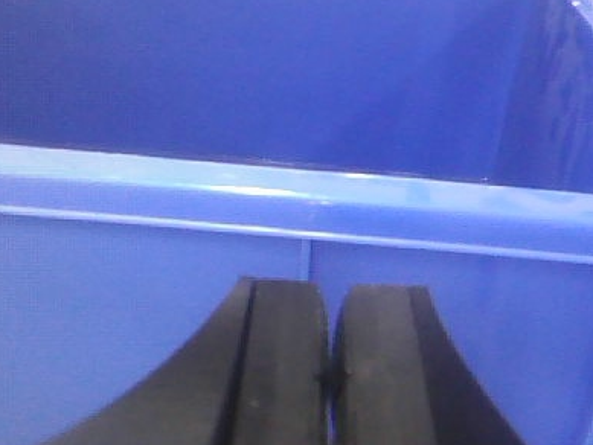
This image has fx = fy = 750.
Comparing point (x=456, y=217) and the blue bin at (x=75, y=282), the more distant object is the blue bin at (x=75, y=282).
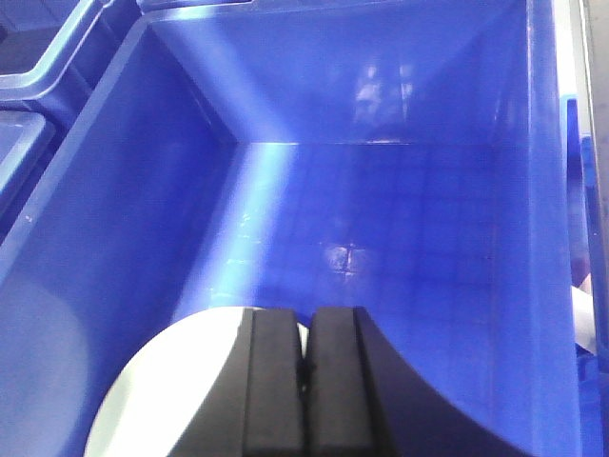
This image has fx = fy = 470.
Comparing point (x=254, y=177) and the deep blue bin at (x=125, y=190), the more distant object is point (x=254, y=177).
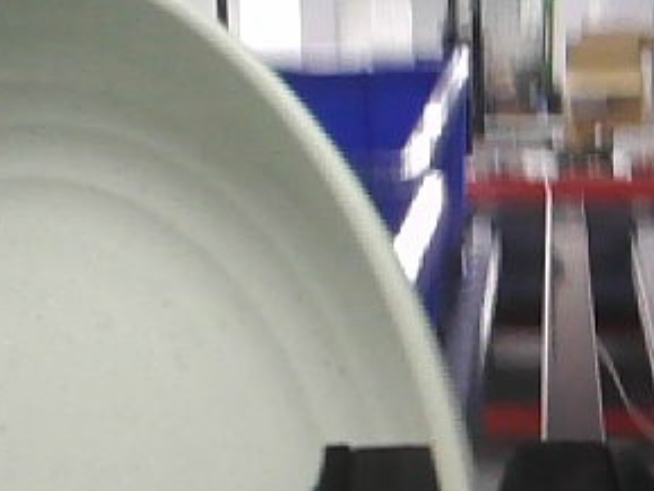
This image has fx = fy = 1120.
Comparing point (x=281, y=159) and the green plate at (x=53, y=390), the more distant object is the green plate at (x=53, y=390).
